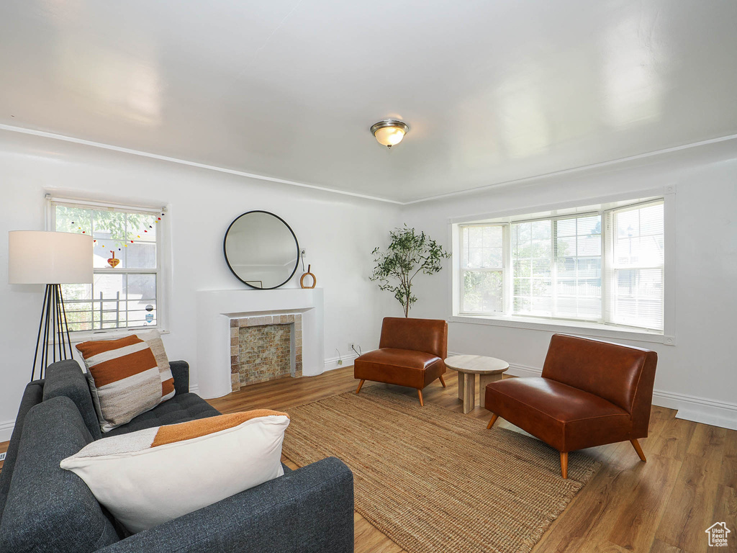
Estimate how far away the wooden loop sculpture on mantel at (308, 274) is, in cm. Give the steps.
Edges: (309, 264), (309, 289)
Actual size ≈ 32.9 cm
Apparent size = 289 − 264 = 25 px
Focal length ≈ 370 px
Distance = focal length × actual size / apparent size = 370 × 32.9 / 25 = 486.9 cm
